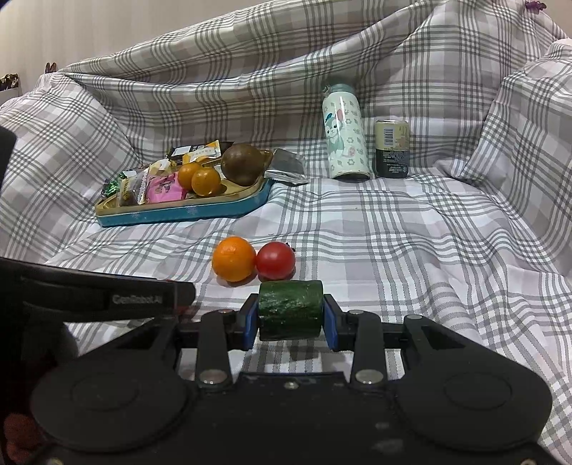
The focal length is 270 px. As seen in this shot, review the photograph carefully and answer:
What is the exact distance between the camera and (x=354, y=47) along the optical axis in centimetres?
34.8

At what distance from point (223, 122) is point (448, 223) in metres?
0.442

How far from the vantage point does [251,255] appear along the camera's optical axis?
0.760 feet

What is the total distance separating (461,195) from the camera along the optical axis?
327 mm

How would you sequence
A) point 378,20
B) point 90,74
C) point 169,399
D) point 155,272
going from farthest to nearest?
point 90,74 → point 378,20 → point 155,272 → point 169,399

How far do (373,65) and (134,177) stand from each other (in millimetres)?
437

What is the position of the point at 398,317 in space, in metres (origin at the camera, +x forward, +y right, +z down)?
(0.187, 0.081, 0.062)

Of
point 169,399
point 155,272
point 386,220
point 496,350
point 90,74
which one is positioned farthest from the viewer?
point 90,74

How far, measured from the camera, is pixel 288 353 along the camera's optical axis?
0.174 meters

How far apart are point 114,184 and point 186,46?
0.286 meters

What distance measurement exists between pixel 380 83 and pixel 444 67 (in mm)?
123

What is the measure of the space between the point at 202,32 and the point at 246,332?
49.8cm

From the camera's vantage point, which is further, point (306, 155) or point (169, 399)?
point (306, 155)

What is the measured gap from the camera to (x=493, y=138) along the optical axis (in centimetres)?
30.7

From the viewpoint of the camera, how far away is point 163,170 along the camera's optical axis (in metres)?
0.403

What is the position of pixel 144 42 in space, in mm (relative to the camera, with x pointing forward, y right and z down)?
(373, -304, -398)

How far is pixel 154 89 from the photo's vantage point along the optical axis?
0.406 meters

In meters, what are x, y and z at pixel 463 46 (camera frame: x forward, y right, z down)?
(0.274, 0.268, -0.299)

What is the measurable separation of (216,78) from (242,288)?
41.9 centimetres

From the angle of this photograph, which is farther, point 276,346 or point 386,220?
point 386,220

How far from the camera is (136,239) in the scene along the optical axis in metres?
0.322

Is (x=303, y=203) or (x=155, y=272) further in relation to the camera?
(x=303, y=203)

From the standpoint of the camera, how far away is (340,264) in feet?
0.804
